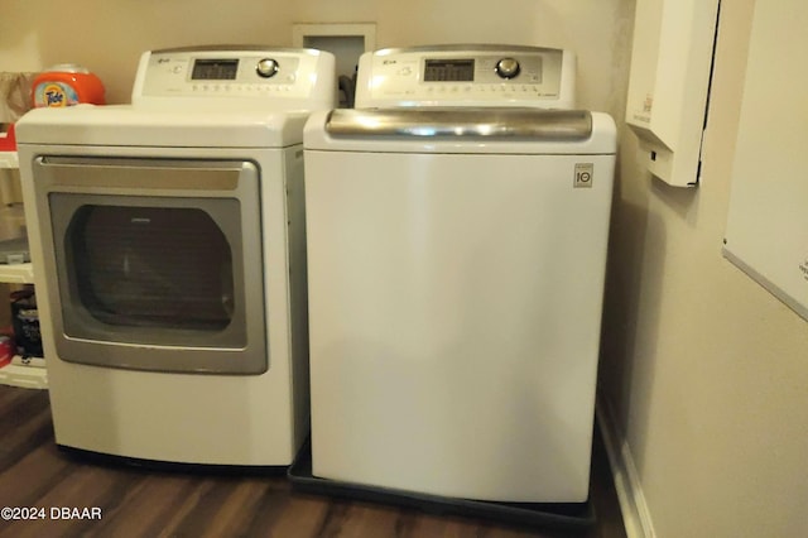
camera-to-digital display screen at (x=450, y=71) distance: 2.52 meters
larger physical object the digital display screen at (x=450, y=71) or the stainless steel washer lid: the stainless steel washer lid
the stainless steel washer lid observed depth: 2.06 meters
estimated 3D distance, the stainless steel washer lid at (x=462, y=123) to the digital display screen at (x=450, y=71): 0.51 meters
